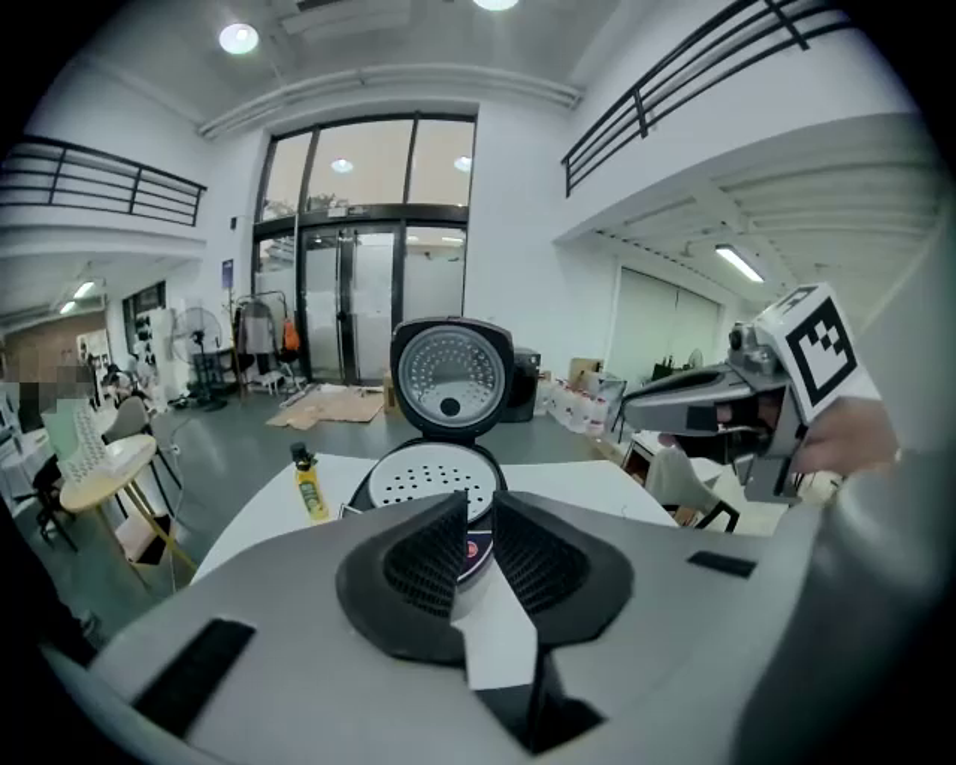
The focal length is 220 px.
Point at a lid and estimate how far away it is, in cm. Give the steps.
Location: (453, 368)
Edges: (393, 379), (511, 379)
Apparent size = 511 − 393 = 118 px
Real size ≈ 25.8 cm
Depth = focal length × real size / apparent size = 220 × 25.8 / 118 = 48.1 cm
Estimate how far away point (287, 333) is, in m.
2.51
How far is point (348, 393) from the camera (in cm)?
298.8
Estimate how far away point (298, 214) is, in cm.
233.3
